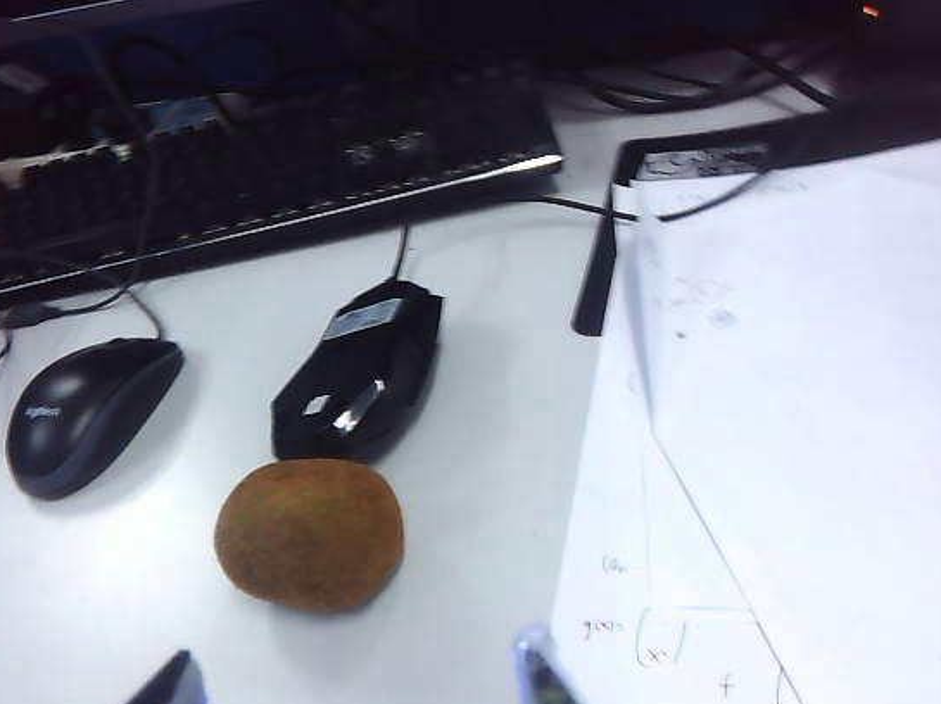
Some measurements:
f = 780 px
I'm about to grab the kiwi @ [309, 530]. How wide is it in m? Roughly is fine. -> About 0.07 m.
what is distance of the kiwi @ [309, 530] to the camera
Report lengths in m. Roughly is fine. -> About 0.28 m.
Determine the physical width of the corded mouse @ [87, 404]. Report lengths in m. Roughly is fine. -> About 0.06 m.
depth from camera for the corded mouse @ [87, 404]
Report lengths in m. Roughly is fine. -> About 0.39 m.
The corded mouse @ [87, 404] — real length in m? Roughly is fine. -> About 0.10 m.
